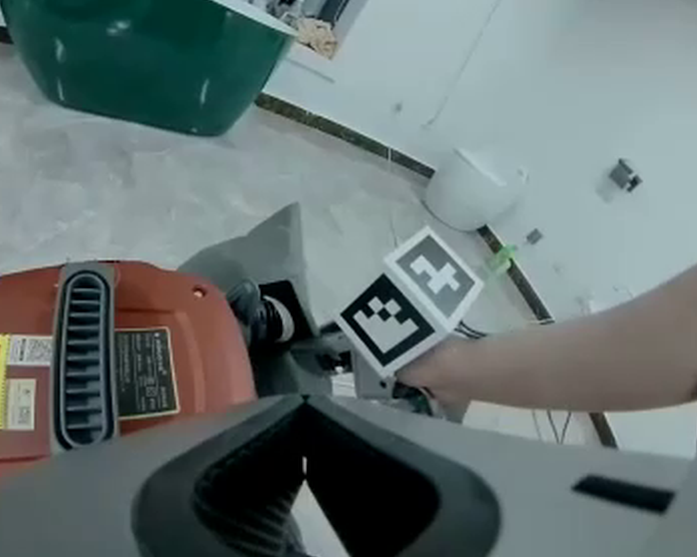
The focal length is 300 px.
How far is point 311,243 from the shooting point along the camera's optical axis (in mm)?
1068

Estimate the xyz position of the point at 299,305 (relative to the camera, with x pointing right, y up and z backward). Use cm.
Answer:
(-5.1, -2.9, -31.7)

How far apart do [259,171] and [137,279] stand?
1.071 meters

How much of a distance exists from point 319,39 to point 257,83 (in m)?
0.749

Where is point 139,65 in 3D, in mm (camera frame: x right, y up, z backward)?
(-659, 693, -694)

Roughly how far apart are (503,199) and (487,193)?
187mm

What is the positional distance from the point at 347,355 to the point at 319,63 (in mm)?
1797

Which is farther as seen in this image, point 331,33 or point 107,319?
point 331,33

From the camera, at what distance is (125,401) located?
14.8 cm

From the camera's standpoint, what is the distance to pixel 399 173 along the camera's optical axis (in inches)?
84.56

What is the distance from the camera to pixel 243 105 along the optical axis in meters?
1.061

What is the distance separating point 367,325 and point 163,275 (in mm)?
165

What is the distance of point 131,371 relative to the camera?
16.0cm

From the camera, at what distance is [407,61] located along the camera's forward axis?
5.398 ft

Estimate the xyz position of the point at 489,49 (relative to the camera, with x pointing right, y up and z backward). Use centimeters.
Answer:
(102.9, 152.9, -170.0)

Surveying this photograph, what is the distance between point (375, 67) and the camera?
1624mm

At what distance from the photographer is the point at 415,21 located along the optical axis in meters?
1.442

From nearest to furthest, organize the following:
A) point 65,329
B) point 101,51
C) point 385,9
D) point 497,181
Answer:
point 65,329
point 101,51
point 385,9
point 497,181

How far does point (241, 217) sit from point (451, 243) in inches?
53.81

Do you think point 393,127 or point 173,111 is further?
point 393,127

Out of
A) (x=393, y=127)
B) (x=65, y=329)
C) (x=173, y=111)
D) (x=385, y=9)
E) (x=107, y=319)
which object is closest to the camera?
(x=65, y=329)

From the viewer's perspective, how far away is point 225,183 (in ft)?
3.241

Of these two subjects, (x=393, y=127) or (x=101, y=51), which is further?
(x=393, y=127)
